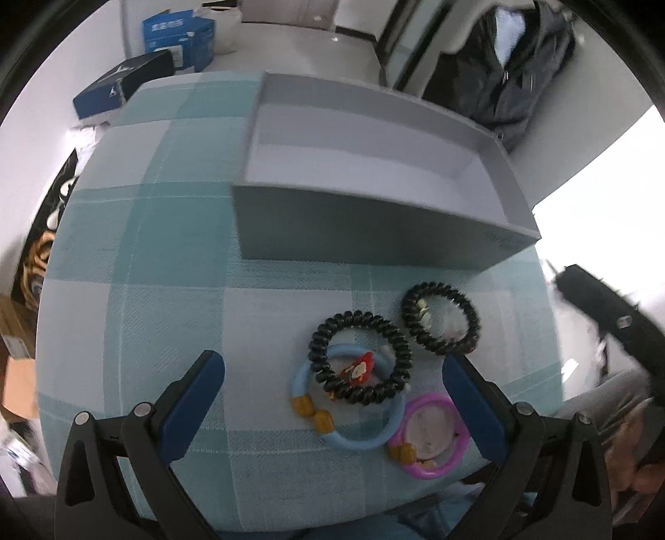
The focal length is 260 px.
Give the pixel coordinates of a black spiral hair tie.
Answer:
[359, 357]

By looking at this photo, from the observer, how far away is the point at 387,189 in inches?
6.46

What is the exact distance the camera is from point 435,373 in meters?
0.13

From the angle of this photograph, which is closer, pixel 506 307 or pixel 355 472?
pixel 355 472

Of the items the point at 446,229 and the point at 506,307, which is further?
the point at 506,307

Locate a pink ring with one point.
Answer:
[432, 432]

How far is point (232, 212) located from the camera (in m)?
0.13

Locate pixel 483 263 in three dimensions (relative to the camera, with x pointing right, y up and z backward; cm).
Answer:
(10.2, 1.3, -15.1)

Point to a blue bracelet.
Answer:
[353,445]

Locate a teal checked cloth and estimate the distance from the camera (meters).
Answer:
(145,270), 0.110 meters

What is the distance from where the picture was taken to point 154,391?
9.3 centimetres

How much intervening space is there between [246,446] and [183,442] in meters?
0.04

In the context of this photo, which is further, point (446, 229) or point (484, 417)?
point (446, 229)

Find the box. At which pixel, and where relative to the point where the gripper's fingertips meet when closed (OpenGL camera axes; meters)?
[353,232], offset (0.009, 0.057, 0.022)

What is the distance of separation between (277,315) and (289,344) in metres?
0.01

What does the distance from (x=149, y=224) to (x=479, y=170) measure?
0.24m

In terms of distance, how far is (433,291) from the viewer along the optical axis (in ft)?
0.46

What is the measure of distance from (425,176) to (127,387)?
24.2 cm

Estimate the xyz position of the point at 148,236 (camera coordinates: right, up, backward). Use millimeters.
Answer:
(-103, 26, -115)

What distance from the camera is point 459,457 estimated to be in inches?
4.28

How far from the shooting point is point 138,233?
0.11m

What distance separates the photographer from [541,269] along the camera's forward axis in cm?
19.0
